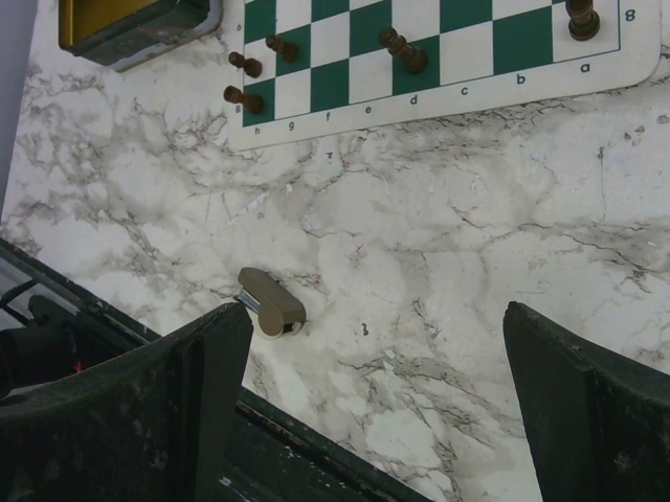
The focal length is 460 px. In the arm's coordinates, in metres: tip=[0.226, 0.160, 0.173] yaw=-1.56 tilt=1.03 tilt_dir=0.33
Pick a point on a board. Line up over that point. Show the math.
Board: at (507, 56)
Spot straight below the gripper: (503, 300)
Gap right in the picture: about 0.010 m
Gap up in the picture: about 0.155 m
Picture right, in the arm's axes = (cos(yaw), sin(yaw)) = (cos(-1.56), sin(-1.56)) = (0.011, -1.000)
Picture up, in the arm's axes = (-sin(yaw), cos(yaw)) = (1.000, 0.011)
Move = gap right * picture right + gap up * picture up = 0.010 * (0.011, -1.000) + 0.155 * (1.000, 0.011) = (0.155, -0.008) m
Goal = tip + move = (0.226, 0.160) + (0.155, -0.008) = (0.381, 0.152) m
Length of the move = sqrt(0.155^2 + (-0.008)^2) = 0.155 m
Lined up to begin with (within 0.02 m)? 0.155 >= 0.02, so no
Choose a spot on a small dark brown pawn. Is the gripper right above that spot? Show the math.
Small dark brown pawn: at (285, 47)
Spot straight below the gripper: (503, 300)
Gap right in the picture: about -0.164 m
Gap up in the picture: about 0.202 m
Picture right, in the arm's axes = (cos(yaw), sin(yaw)) = (cos(-1.56), sin(-1.56)) = (0.011, -1.000)
Picture up, in the arm's axes = (-sin(yaw), cos(yaw)) = (1.000, 0.011)
Move = gap right * picture right + gap up * picture up = -0.164 * (0.011, -1.000) + 0.202 * (1.000, 0.011) = (0.200, 0.166) m
Goal = tip + move = (0.226, 0.160) + (0.200, 0.166) = (0.426, 0.326) m
Length of the move = sqrt(0.200^2 + 0.166^2) = 0.260 m
Lined up (within 0.02 m)? 0.260 >= 0.02, so no
